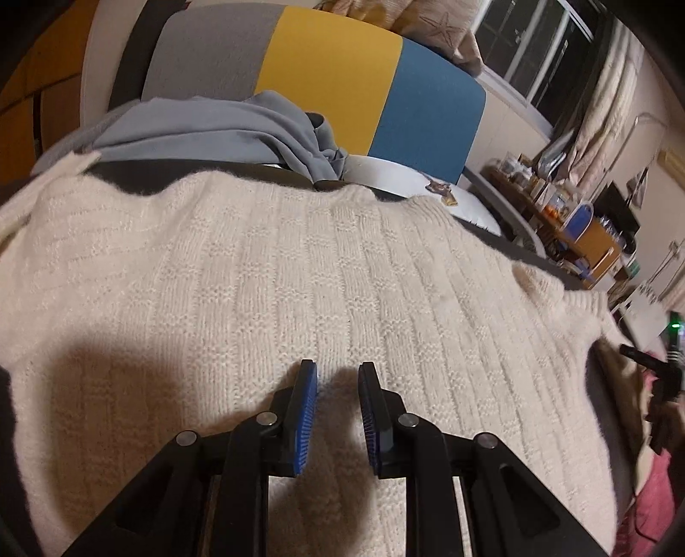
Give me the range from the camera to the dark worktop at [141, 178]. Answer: approx. 191 millimetres
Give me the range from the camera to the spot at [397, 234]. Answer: approx. 197 millimetres
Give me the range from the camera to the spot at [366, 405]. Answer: approx. 90 millimetres
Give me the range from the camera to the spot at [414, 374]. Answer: approx. 127 millimetres
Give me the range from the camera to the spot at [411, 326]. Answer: approx. 145 millimetres
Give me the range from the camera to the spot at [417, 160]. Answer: approx. 742 millimetres
